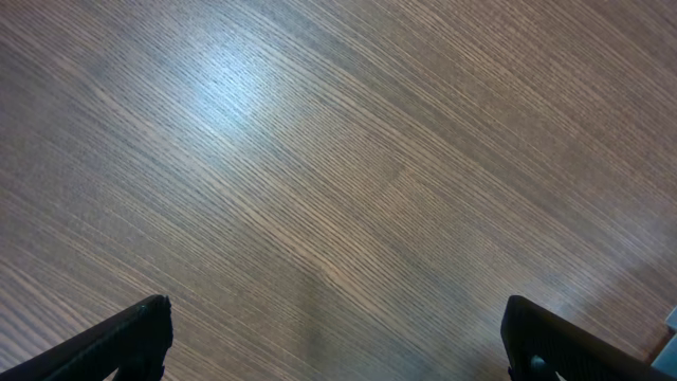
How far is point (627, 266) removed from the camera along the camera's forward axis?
26.1 cm

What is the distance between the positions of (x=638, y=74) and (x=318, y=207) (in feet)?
0.845

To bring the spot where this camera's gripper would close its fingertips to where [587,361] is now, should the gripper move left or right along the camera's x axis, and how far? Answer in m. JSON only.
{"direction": "right", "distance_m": 0.048}

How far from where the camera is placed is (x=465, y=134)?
24.8 cm

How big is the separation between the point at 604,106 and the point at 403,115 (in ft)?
0.500

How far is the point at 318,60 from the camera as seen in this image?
0.788ft

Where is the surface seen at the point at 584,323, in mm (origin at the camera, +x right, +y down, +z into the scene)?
(188, 101, 261)

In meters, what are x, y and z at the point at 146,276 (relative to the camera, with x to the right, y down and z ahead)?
(-0.136, 0.060, 0.240)

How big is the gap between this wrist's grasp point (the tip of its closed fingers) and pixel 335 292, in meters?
0.158

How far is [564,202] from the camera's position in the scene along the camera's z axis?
25.5cm

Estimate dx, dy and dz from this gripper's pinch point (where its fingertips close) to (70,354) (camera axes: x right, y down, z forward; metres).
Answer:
(-0.049, -0.004, -0.033)

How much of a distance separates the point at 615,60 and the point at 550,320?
0.267m

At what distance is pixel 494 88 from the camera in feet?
0.813

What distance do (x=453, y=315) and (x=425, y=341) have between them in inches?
1.10

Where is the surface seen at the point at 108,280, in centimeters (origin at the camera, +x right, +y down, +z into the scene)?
(-16.2, 6.3, 23.9)

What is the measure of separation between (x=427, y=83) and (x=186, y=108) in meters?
0.170

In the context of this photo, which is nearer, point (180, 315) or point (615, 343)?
point (180, 315)

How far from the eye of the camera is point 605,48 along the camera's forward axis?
251 millimetres

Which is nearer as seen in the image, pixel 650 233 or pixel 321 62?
pixel 321 62

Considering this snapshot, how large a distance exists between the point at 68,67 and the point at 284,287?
211 mm

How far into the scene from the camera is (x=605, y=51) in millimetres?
251

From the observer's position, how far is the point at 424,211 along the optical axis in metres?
0.249

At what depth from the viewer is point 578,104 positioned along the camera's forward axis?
0.827ft

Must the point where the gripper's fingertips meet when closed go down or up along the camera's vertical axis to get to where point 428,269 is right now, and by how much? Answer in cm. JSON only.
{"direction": "down", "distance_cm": 2.3}
